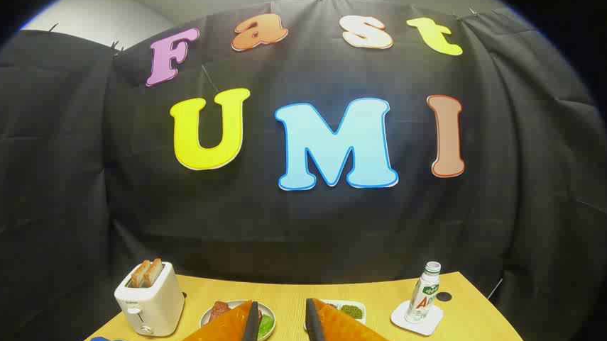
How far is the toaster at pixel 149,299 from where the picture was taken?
Approximately 36.0 cm.
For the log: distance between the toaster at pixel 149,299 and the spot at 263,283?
Approximately 46.5 cm.
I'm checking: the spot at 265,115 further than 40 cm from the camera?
Yep.
